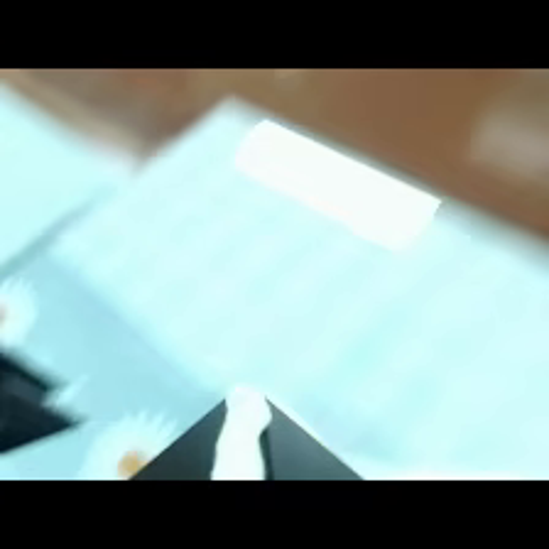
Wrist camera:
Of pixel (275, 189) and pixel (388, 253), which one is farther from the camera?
The more distant is pixel (275, 189).
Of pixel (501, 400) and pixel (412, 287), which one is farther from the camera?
The more distant is pixel (412, 287).
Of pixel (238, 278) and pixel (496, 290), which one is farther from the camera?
The more distant is pixel (238, 278).
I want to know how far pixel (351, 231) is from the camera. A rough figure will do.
72 centimeters from the camera.
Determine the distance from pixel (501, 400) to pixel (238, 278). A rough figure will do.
~34 centimeters
